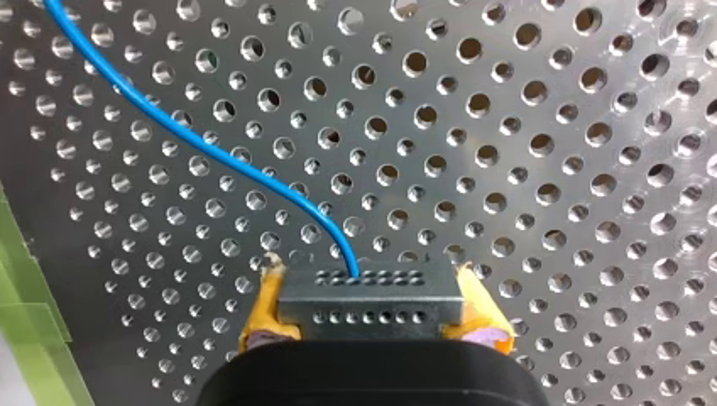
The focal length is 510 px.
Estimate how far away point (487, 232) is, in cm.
21.1
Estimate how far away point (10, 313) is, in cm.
27.6
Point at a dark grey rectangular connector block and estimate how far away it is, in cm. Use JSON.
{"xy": [394, 303], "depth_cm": 10.7}
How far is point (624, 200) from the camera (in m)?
0.20
